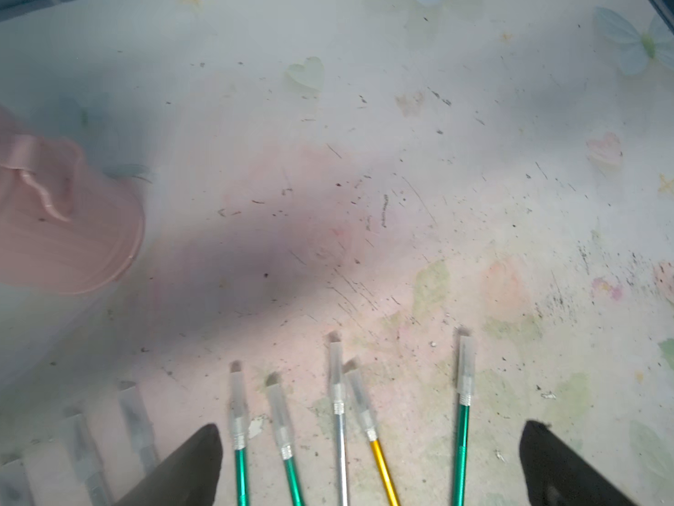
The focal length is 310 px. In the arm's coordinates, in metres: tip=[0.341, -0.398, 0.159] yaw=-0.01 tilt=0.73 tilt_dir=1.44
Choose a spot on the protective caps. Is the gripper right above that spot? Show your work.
Protective caps: pixel (237, 401)
Spot straight below the gripper: (350, 375)
Offset right in the picture ~ -0.081 m
Offset up in the picture ~ -0.016 m
Picture right, in the arm's axes = (cos(yaw), sin(yaw)) = (cos(-0.01), sin(-0.01)) = (1.000, -0.010)
Picture up, in the arm's axes = (-sin(yaw), cos(yaw)) = (0.010, 1.000)
Move = offset right * picture right + offset up * picture up = -0.081 * (1.000, -0.010) + (-0.016) * (0.010, 1.000) = (-0.081, -0.015) m
New position = tip + move = (0.341, -0.398) + (-0.081, -0.015) = (0.260, -0.413) m
Length of the move = sqrt((-0.081)**2 + (-0.015)**2) = 0.082 m
Lined up (within 0.02 m)? 0.082 >= 0.02, so no
